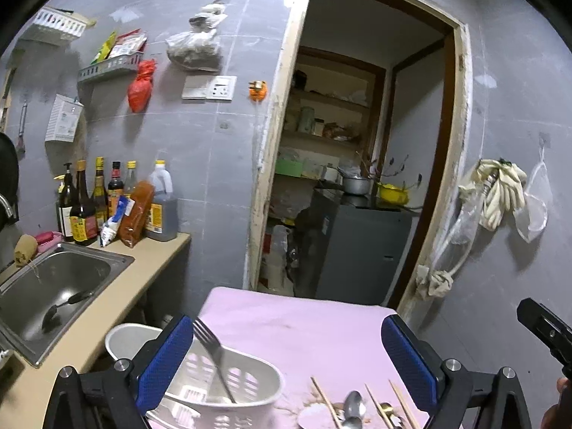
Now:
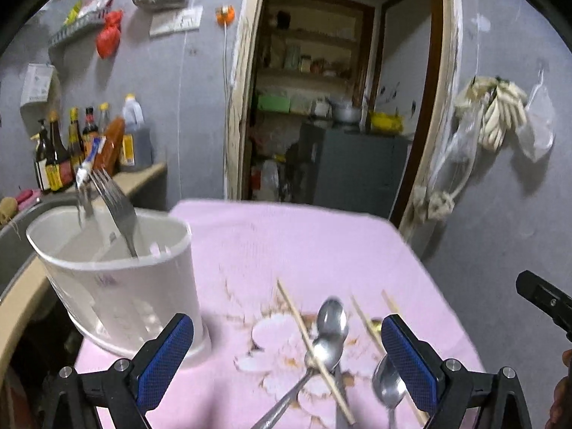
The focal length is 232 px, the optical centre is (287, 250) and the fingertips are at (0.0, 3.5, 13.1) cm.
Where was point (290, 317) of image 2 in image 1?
[324, 406]
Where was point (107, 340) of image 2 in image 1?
out of view
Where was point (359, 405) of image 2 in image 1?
out of view
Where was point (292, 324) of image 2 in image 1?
[326, 411]
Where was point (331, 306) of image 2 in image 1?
[353, 398]
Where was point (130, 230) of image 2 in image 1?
[219, 361]
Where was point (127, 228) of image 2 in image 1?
[217, 360]
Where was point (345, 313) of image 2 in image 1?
[362, 401]
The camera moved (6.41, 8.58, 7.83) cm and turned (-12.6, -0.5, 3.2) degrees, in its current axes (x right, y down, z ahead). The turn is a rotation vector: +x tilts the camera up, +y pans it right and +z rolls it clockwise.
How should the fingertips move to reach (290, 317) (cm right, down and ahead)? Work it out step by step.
Same point in image 1: (324, 406)
Lens distortion: too large to triangulate
Estimated depth: about 24.2 cm
Right of the camera: about 0.3 cm
Down from the camera: about 7.2 cm
Offset = (right, down, depth) - fingertips = (0.3, 7.2, 24.2) - (0.0, 3.5, 13.1) = (0.3, 3.7, 11.1) cm
Between the fingers? no
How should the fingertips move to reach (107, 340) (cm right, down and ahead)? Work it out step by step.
Same point in image 1: out of view, so can't triangulate
Estimated depth: about 15.6 cm
Right of the camera: about -16.9 cm
Down from the camera: about 8.5 cm
Offset = (right, down, depth) - fingertips = (-16.9, 8.5, 15.6) - (0.0, 3.5, 13.1) = (-16.9, 5.0, 2.5) cm
Between the fingers? no
